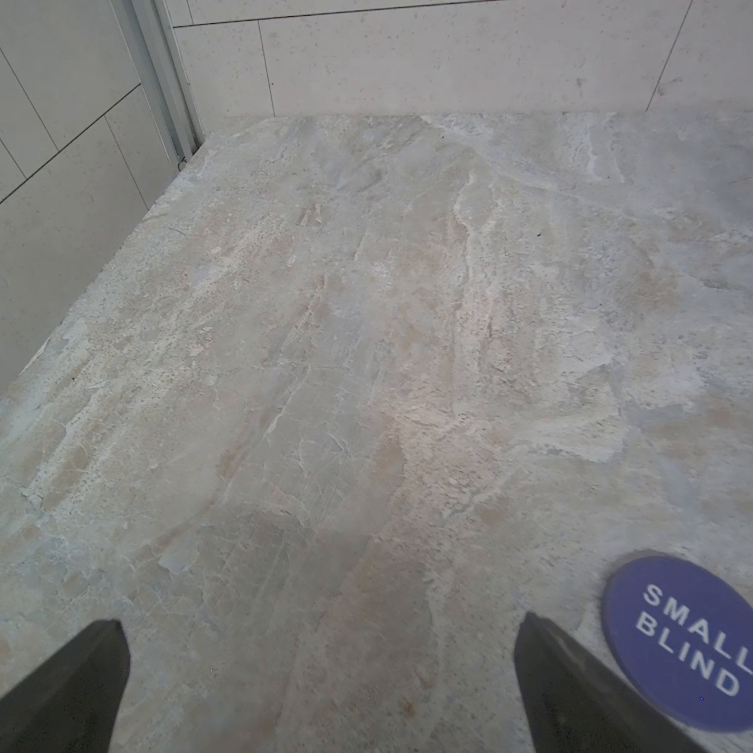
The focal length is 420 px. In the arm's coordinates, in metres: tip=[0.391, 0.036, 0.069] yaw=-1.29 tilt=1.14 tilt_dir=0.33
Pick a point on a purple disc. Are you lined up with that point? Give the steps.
Purple disc: at (693, 641)
Going straight down, the gripper lands at: (346, 670)
Gap right in the picture ≈ 0.111 m
Gap up in the picture ≈ 0.005 m
Picture right, in the arm's axes = (cos(yaw), sin(yaw)) = (cos(-1.29), sin(-1.29)) = (0.277, -0.961)
Picture up, in the arm's axes = (-sin(yaw), cos(yaw)) = (0.961, 0.277)
Move = gap right · picture right + gap up · picture up = 0.111 · (0.277, -0.961) + 0.005 · (0.961, 0.277) = (0.036, -0.105) m
Target = tip + move = (0.391, 0.036) + (0.036, -0.105) = (0.427, -0.069) m
Length of the move = √(0.036² + (-0.105)²) = 0.111 m
Lined up (within 0.02 m)? 0.111 ≥ 0.02, so no
